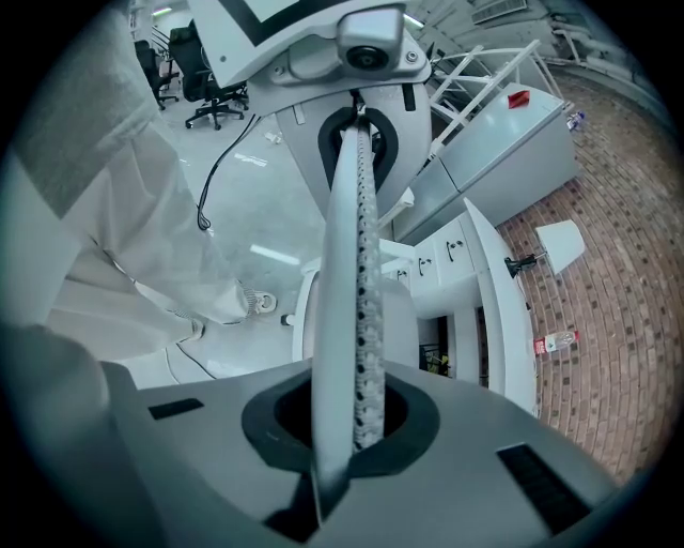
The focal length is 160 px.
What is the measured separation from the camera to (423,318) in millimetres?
1213

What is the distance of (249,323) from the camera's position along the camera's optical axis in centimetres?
71.7

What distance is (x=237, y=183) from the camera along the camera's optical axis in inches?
36.98

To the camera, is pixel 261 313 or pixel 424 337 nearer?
pixel 261 313

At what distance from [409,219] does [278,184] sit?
1069mm

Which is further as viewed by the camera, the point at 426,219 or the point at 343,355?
the point at 426,219

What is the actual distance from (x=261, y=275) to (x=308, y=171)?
838 millimetres

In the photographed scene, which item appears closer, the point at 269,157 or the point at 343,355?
the point at 343,355

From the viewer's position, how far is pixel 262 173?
1045 mm

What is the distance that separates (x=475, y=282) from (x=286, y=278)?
36.59 inches

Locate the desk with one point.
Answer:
[498,311]

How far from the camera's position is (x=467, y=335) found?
0.825 meters

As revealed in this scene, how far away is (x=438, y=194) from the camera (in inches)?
37.89

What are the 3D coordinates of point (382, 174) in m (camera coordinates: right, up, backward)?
(0.025, 0.067, -0.096)

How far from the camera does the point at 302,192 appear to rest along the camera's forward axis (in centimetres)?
112.8

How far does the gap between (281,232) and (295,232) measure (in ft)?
0.289

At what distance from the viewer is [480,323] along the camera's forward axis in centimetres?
87.4

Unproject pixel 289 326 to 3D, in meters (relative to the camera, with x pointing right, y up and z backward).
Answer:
(-0.292, -0.267, -0.790)
